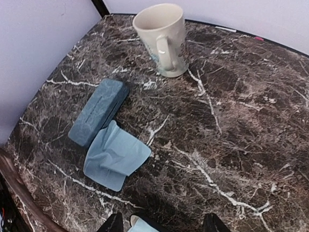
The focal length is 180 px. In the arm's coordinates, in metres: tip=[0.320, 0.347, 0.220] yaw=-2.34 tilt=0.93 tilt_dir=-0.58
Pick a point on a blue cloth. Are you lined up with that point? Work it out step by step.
Blue cloth: at (116, 153)
Where the gripper would land if lowered straight down: (194, 216)
Offset right in the picture ~ -0.143 m
Offset up in the picture ~ 0.119 m
Picture right, in the arm's axes = (cos(yaw), sin(yaw)) = (cos(-2.34), sin(-2.34)) = (-0.696, -0.718)
Picture up, in the arm's axes = (-sin(yaw), cos(yaw)) = (0.718, -0.696)
Move = offset right * picture right + offset up * picture up = -0.143 * (-0.696, -0.718) + 0.119 * (0.718, -0.696) = (0.185, 0.020) m
Goal = tip + move = (0.320, 0.347) + (0.185, 0.020) = (0.505, 0.367) m
Distance to move = sqrt(0.185**2 + 0.020**2) = 0.186 m
Lined up (within 0.02 m)? 0.186 >= 0.02, so no
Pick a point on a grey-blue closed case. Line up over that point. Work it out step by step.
Grey-blue closed case: at (97, 110)
Where the gripper would land if lowered straight down: (194, 216)
Offset right in the picture ~ -0.181 m
Offset up in the picture ~ 0.202 m
Picture right, in the arm's axes = (cos(yaw), sin(yaw)) = (cos(-2.34), sin(-2.34)) = (-0.696, -0.718)
Picture up, in the arm's axes = (-sin(yaw), cos(yaw)) = (0.718, -0.696)
Move = offset right * picture right + offset up * picture up = -0.181 * (-0.696, -0.718) + 0.202 * (0.718, -0.696) = (0.271, -0.011) m
Goal = tip + move = (0.320, 0.347) + (0.271, -0.011) = (0.591, 0.336) m
Distance to move = sqrt(0.271**2 + (-0.011)**2) = 0.271 m
Already lined up (within 0.02 m)? 0.271 >= 0.02, so no
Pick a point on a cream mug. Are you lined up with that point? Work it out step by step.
Cream mug: at (162, 37)
Where the gripper would land if lowered straight down: (194, 216)
Offset right in the picture ~ -0.018 m
Offset up in the picture ~ 0.259 m
Picture right, in the arm's axes = (cos(yaw), sin(yaw)) = (cos(-2.34), sin(-2.34)) = (-0.696, -0.718)
Picture up, in the arm's axes = (-sin(yaw), cos(yaw)) = (0.718, -0.696)
Move = offset right * picture right + offset up * picture up = -0.018 * (-0.696, -0.718) + 0.259 * (0.718, -0.696) = (0.198, -0.167) m
Goal = tip + move = (0.320, 0.347) + (0.198, -0.167) = (0.518, 0.180) m
Distance to move = sqrt(0.198**2 + (-0.167)**2) = 0.259 m
Lined up (within 0.02 m)? 0.259 >= 0.02, so no
